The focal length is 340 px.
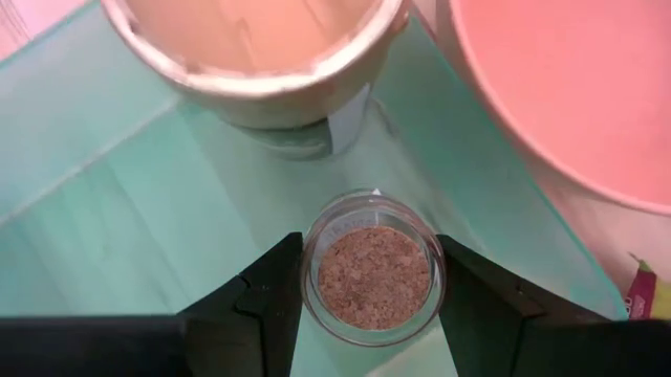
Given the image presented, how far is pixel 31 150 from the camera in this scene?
6.85 inches

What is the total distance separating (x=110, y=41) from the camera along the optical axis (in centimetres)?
17.6

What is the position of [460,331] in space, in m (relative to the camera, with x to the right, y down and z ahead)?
(0.030, 0.034, 0.083)

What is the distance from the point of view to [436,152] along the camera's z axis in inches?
6.79

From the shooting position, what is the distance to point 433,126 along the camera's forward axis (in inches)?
6.81

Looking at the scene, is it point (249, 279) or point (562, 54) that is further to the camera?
point (562, 54)

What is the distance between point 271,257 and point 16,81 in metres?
0.188

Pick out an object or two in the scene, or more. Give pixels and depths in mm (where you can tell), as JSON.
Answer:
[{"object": "cork-topped jar", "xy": [374, 269], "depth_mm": 84}, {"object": "cup", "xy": [255, 52]}]

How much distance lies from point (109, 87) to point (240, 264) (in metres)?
0.114

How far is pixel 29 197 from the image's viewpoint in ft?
0.567

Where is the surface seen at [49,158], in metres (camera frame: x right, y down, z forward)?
(-0.147, -0.016, 0.174)

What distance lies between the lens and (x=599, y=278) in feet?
0.558

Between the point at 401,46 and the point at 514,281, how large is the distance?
13.8 cm

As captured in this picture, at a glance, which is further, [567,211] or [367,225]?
[567,211]

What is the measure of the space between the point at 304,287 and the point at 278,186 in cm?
9.2

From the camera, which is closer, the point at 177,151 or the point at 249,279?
the point at 249,279

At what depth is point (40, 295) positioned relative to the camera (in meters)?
0.171

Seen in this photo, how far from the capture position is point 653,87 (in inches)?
5.93
